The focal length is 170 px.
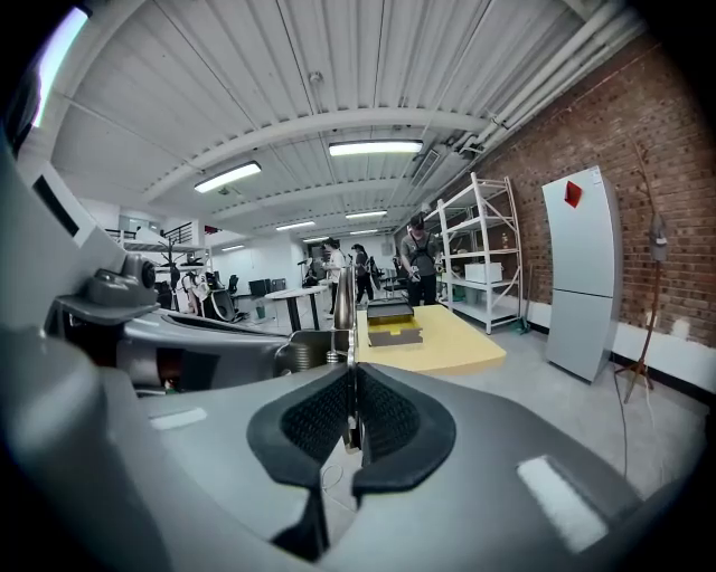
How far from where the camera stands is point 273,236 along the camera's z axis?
11101 mm

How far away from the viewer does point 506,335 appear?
3.656 metres

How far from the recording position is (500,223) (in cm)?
429.8

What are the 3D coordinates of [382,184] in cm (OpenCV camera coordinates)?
(112.9, -473.4, 768.9)

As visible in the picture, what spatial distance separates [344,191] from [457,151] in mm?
5277

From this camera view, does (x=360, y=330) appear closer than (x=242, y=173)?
Yes

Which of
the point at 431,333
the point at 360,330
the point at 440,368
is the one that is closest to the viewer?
the point at 440,368

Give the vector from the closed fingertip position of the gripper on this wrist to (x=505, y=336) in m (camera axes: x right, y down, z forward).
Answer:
(3.950, 1.479, 3.511)

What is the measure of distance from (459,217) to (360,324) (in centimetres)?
741.7

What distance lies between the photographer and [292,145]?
14.689 ft

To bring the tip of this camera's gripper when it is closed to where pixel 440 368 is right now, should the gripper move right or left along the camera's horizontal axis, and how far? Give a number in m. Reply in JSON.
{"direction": "right", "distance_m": 0.477}

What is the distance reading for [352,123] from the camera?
342.7cm

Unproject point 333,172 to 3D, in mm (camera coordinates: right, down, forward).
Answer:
(-1097, -4694, 6594)

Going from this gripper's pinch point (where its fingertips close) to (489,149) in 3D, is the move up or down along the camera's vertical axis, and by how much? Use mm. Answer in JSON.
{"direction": "up", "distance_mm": 4341}

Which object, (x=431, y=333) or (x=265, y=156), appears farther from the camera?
(x=265, y=156)

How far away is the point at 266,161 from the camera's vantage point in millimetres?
4916

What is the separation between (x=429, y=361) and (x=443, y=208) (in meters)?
6.290

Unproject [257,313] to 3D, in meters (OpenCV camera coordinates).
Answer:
(-5.768, 1.885, 8.714)

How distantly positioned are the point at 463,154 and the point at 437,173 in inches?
58.56

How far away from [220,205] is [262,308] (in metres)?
6.140

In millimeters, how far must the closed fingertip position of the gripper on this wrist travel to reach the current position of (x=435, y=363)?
1032

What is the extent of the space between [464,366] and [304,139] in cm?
650.5

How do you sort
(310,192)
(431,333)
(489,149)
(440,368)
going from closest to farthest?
(440,368) < (431,333) < (489,149) < (310,192)

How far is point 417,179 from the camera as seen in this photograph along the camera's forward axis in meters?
6.771

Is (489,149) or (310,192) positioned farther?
(310,192)

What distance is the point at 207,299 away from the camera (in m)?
4.163

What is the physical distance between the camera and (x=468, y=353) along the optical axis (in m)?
0.945
